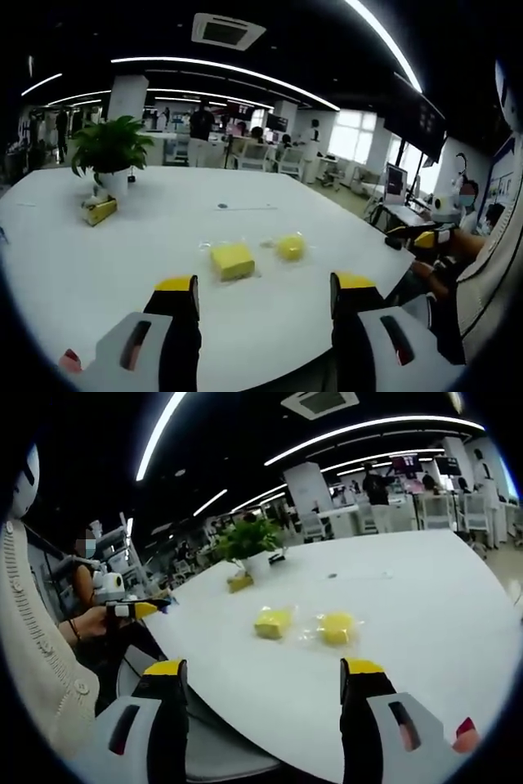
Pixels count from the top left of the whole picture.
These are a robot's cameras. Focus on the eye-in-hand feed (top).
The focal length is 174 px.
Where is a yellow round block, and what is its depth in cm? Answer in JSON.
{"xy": [290, 247], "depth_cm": 45.9}
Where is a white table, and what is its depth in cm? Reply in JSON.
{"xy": [122, 245], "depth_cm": 32.8}
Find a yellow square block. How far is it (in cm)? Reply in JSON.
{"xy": [232, 261], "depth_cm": 35.8}
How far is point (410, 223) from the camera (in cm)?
65.3
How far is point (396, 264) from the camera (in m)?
0.482
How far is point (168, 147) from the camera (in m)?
2.845
